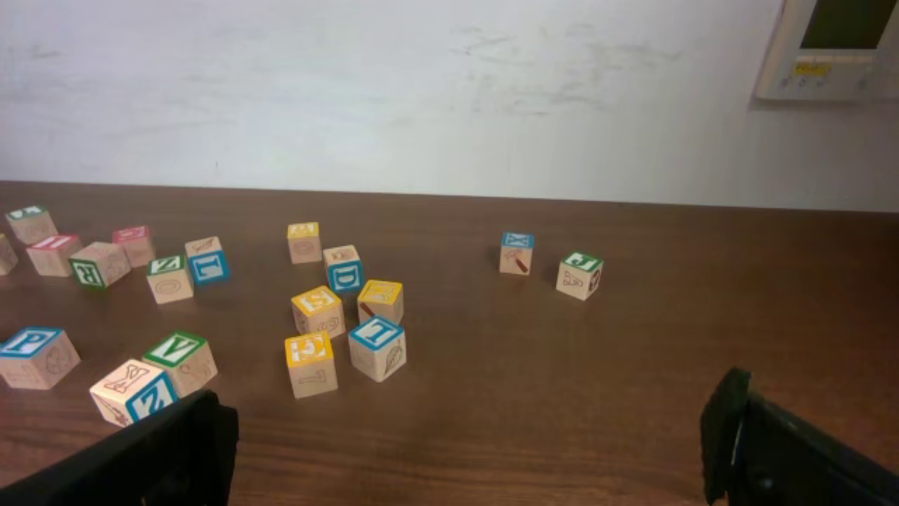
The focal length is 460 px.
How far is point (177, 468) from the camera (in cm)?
7.6
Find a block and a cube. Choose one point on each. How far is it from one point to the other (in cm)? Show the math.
Block: pixel (38, 356), depth: about 30.9 cm
Cube: pixel (306, 349), depth: about 31.3 cm
Offset across the image: about 18.4 cm
Depth offset = 31.3 - 30.9 = 0.4 cm
Distance = sqrt(offset across the image^2 + depth offset^2) = sqrt(18.4^2 + 0.4^2) = 18.4 cm
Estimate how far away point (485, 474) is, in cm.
26.7
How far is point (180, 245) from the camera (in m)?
0.501
